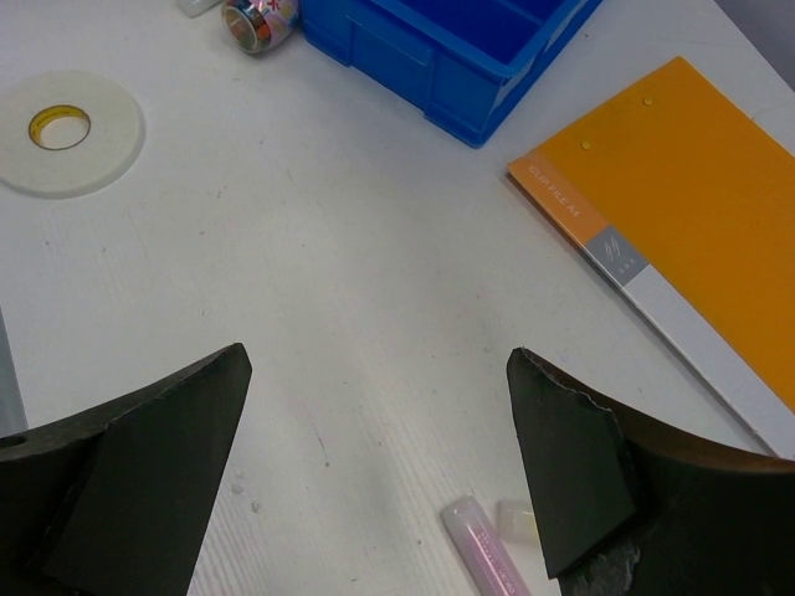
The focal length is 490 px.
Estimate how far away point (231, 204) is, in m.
0.358
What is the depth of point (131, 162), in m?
0.358
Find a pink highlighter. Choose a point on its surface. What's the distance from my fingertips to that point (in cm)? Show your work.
Where the fingertips would meet: at (377, 359), depth ≈ 14.9 cm
Pink highlighter: at (492, 570), depth ≈ 28.7 cm
Ahead = object depth - fingertip depth = 28.7 - 14.9 = 13.8 cm
Right of the fingertips ≈ 6.3 cm
Down from the fingertips ≈ 14.1 cm
Straight-line distance = √(ahead² + right² + down²) = √(13.8² + 6.3² + 14.1²) = 20.7 cm
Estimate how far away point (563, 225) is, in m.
0.366
